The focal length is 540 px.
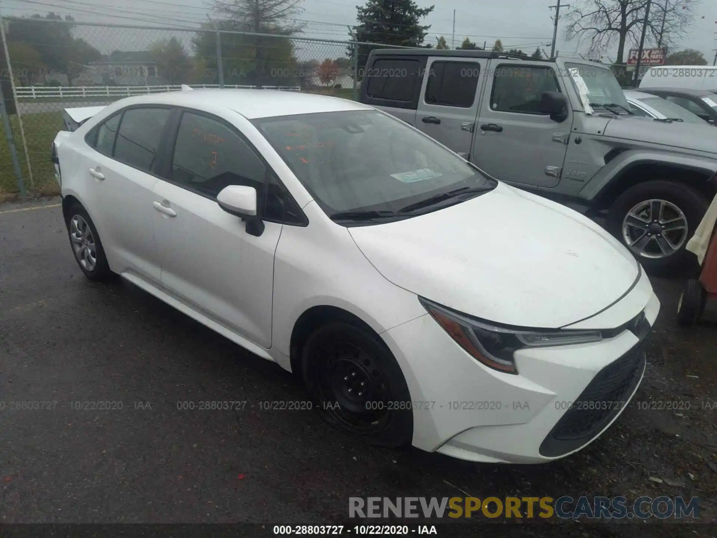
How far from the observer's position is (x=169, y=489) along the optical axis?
2.49 meters

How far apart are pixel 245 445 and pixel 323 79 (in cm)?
1055

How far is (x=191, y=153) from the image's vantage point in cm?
349

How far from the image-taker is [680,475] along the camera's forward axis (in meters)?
2.64

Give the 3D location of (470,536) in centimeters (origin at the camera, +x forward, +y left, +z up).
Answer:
(230, -48, -114)

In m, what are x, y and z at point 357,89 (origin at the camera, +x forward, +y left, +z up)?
(12.32, 0.02, 4.11)

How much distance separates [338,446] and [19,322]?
2812mm

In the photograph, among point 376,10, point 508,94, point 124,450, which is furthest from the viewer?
point 376,10

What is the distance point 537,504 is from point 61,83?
9628mm

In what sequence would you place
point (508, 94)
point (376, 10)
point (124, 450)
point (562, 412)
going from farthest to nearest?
point (376, 10) → point (508, 94) → point (124, 450) → point (562, 412)

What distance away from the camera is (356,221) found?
276 centimetres

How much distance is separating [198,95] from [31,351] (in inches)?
82.7

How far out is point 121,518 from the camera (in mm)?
2344

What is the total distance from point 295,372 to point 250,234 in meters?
0.80

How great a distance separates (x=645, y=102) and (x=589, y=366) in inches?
309

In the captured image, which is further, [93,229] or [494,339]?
[93,229]

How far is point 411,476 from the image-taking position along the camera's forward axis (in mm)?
2598

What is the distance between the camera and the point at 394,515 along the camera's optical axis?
7.89 ft

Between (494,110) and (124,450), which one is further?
(494,110)

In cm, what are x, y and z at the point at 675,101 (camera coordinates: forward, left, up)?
(1019, -599, 317)

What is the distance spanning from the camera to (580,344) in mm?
2287

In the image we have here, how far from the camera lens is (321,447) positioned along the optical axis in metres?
2.78

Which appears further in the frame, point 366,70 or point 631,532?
point 366,70
